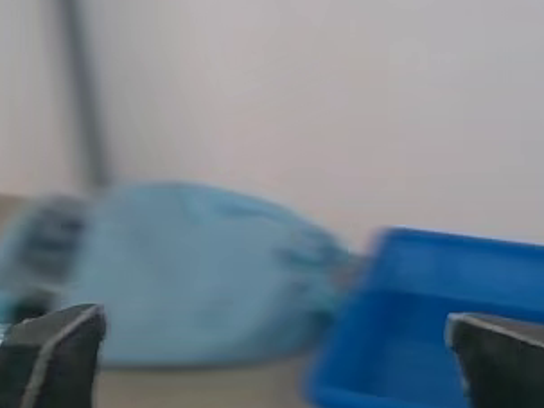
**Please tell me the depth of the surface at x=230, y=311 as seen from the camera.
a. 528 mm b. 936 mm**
a

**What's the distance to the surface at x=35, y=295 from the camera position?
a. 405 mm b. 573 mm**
b

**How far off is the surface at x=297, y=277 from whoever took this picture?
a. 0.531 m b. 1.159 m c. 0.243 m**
a

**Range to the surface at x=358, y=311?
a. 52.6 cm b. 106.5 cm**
a

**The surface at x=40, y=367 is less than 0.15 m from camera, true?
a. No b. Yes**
b

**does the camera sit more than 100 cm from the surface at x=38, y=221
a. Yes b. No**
b

